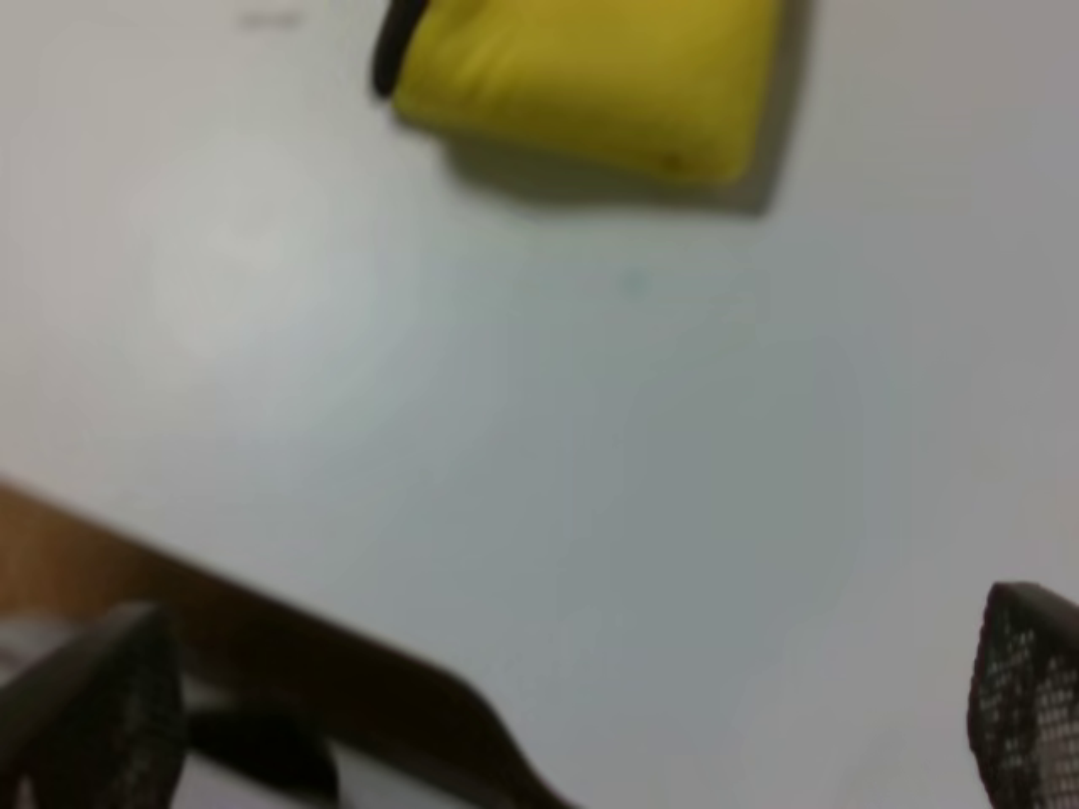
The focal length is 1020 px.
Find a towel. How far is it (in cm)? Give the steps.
Position in the image: (590, 76)
Edges: (375, 92), (767, 92)
Size in the image = 767 - 375 = 392 px
Real size ≈ 15.9 cm
Distance = focal length * real size / size in the image = 1020 * 15.9 / 392 = 41.4 cm
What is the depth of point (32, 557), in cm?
41.1
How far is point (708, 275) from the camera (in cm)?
40.1
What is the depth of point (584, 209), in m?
0.413
